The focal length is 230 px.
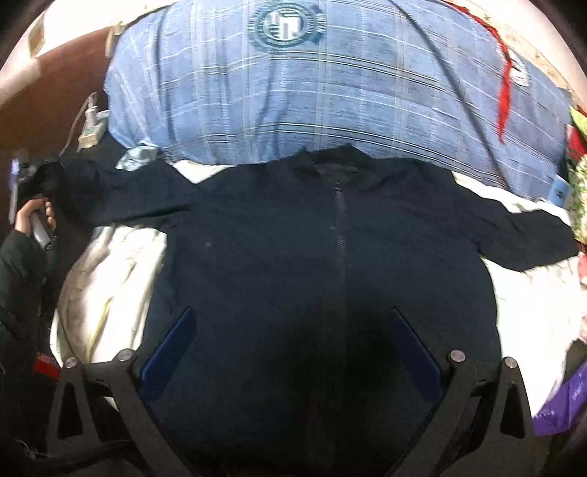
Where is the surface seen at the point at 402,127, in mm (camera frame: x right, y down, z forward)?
(227, -232, 391)

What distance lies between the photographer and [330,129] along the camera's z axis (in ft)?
1.377

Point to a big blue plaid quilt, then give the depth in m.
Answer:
(312, 92), 0.381 m

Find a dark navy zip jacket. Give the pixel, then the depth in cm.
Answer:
(330, 257), 28.3 cm

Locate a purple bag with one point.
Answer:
[562,400]

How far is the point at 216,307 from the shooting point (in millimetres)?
257

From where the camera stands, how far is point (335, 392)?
0.196m

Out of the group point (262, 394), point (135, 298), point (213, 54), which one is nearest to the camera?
point (262, 394)

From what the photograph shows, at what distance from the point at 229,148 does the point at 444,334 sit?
522 mm

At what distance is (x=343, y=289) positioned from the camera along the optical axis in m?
0.260

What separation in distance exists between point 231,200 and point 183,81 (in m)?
0.330

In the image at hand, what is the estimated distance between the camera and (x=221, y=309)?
0.254 metres

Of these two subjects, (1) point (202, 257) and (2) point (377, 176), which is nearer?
(1) point (202, 257)

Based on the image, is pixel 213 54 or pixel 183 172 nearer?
pixel 213 54

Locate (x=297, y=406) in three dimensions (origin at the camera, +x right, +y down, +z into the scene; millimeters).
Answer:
(4, 177, 190)

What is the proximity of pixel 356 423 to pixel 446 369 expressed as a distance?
0.186 metres

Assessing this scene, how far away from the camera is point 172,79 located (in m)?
0.367

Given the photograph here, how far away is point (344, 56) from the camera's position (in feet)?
1.088

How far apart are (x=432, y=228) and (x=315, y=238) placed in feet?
0.610

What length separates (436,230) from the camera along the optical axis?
0.981 ft
